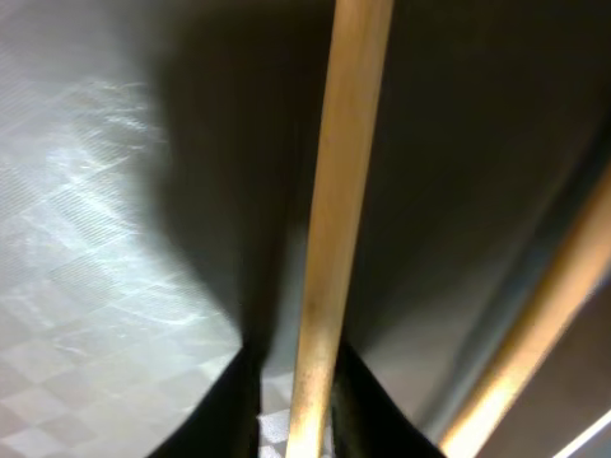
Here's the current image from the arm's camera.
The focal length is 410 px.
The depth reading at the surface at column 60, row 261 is 78 millimetres.
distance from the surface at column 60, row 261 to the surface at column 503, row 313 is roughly 92 millimetres
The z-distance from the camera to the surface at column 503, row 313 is 90 millimetres.
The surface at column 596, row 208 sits 72 millimetres from the camera.
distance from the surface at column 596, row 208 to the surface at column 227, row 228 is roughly 64 millimetres
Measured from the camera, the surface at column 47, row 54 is 58 millimetres away.
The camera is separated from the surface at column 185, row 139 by 67 millimetres.
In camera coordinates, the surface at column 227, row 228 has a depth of 76 millimetres.
